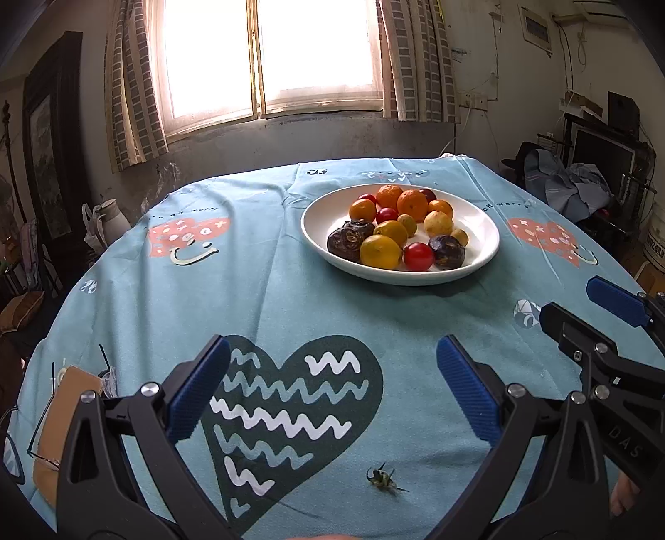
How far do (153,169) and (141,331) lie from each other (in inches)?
46.48

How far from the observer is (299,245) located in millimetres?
324

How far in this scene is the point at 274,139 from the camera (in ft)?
3.350

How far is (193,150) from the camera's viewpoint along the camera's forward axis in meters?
0.987

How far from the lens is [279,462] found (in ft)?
0.396

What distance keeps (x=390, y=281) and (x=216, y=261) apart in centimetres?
21.2

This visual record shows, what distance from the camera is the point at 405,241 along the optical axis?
0.281 m

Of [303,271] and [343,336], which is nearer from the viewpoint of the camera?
[343,336]

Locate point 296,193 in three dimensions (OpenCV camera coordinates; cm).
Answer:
(-6.5, -12.6, 44.1)

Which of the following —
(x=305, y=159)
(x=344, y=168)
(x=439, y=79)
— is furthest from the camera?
(x=305, y=159)

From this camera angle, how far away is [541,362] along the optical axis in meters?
0.150

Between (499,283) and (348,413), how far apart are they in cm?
20.6

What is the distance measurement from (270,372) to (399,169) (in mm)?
521

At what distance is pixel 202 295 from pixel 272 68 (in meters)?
1.074

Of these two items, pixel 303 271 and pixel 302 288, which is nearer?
pixel 302 288

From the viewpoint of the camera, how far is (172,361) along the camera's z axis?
7.03 inches

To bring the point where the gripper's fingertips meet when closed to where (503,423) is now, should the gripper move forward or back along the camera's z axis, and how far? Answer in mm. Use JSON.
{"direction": "back", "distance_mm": 77}

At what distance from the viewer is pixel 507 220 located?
13.22 inches

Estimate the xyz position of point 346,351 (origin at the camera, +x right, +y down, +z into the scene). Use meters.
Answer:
(0.011, 0.070, 0.195)

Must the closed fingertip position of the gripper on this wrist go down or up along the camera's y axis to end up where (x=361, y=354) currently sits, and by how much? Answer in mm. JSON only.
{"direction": "down", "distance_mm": 37}

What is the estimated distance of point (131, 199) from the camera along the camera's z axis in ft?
3.400

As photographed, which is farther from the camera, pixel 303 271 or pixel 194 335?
pixel 303 271

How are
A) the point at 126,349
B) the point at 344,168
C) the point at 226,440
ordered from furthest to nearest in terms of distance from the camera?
the point at 344,168, the point at 126,349, the point at 226,440

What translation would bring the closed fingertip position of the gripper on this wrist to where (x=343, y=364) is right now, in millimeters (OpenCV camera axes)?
(8, 42, 55)

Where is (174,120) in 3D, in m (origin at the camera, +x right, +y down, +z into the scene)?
(-0.791, -0.717, 0.948)

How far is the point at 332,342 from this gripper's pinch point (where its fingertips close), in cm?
7.8

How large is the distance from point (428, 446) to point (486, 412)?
92 millimetres
